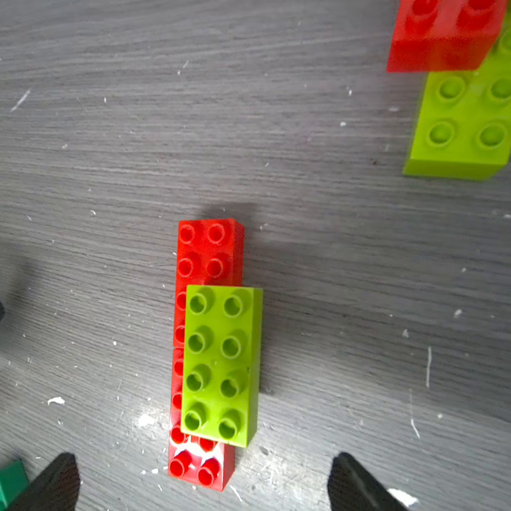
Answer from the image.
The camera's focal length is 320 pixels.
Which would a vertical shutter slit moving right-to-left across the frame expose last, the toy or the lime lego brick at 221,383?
The lime lego brick.
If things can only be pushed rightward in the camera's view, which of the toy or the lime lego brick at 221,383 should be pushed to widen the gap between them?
The toy.
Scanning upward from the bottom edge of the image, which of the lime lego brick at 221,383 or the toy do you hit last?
The toy.
